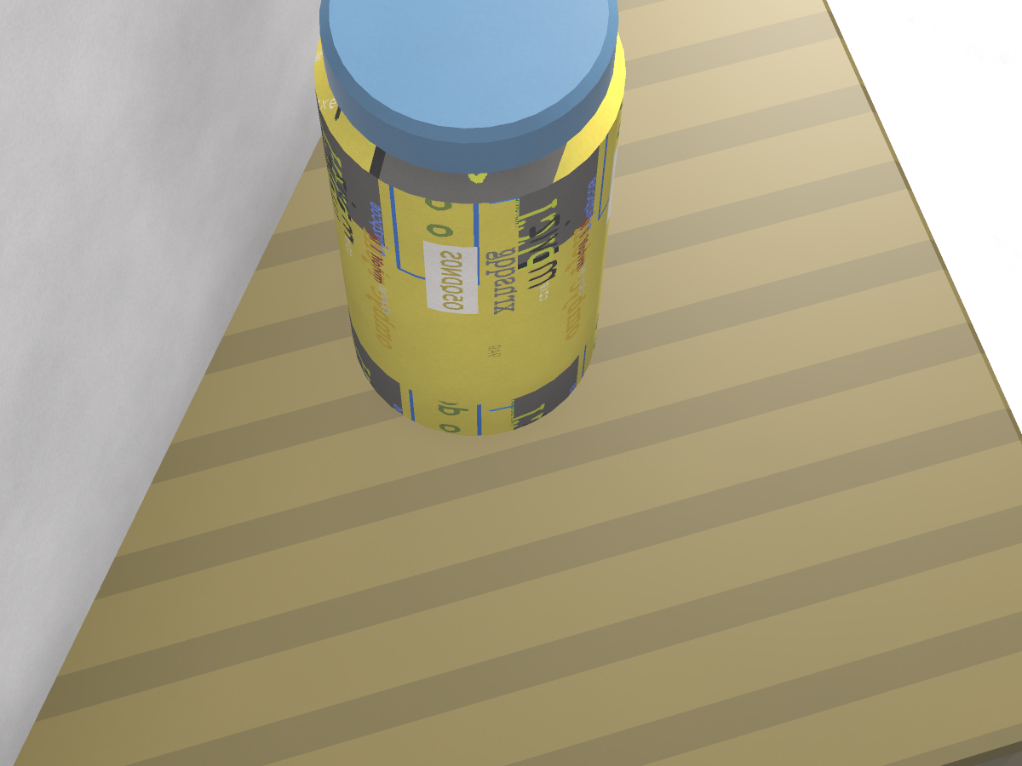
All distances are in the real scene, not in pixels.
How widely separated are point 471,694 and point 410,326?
0.092 meters

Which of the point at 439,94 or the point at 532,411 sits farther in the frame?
the point at 532,411

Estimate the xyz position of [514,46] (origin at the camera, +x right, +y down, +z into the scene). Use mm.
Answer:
(1, -63, 358)

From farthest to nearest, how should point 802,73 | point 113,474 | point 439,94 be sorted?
point 802,73, point 113,474, point 439,94

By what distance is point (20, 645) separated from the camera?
16.52 inches

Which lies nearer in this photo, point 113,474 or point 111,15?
point 111,15

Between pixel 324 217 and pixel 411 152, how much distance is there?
0.148 metres

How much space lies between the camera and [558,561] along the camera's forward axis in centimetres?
46.4

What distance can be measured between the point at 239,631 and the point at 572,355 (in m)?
0.104

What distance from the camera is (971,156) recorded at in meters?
1.474

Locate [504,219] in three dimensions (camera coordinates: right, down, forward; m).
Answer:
(-0.001, -0.032, 0.374)

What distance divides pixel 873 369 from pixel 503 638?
0.118 m

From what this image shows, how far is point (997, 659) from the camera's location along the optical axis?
45.5 centimetres

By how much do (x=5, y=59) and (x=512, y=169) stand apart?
9.8 cm

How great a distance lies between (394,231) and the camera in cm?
38.5

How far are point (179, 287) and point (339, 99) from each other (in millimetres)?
96

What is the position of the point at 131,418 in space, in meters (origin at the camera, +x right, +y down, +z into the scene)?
(-0.088, 0.008, 0.441)

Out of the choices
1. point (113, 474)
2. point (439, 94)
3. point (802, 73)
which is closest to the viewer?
point (439, 94)

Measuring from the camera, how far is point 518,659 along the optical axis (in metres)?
0.454

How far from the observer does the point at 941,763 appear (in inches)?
17.48

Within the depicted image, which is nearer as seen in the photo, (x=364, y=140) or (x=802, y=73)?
(x=364, y=140)

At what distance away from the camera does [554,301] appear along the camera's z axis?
0.418 meters

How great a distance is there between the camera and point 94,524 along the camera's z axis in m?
0.441
